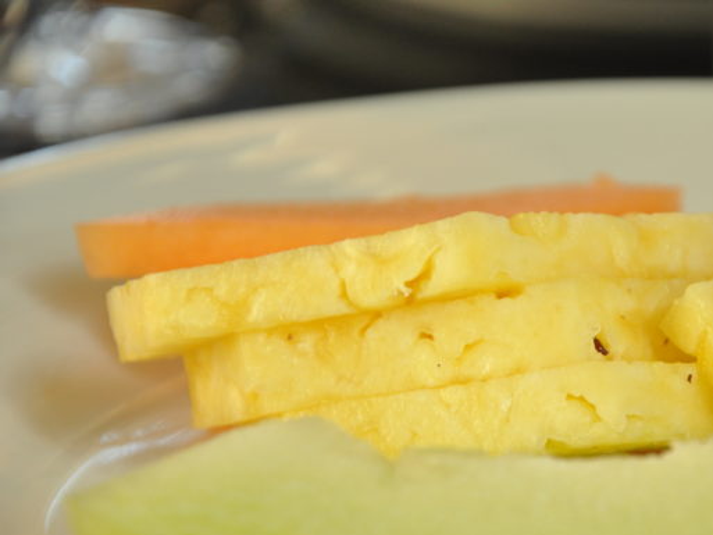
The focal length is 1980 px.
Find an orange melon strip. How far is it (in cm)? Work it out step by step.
Position in the image: (323, 223)
Endpoints: (81, 248), (677, 189)
Size in the image = sqrt((677 - 81)**2 + (248 - 189)**2) = 599 px
Real size ~ 8.7 cm
Distance = focal length * real size / size in the image = 1980 * 8.7 / 599 = 28.8 cm
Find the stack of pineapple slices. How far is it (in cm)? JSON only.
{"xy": [453, 330], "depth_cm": 24.1}
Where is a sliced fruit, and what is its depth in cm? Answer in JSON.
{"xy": [414, 274], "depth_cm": 23.7}
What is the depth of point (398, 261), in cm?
23.8
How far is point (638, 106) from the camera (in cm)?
37.0
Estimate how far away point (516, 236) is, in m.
0.238
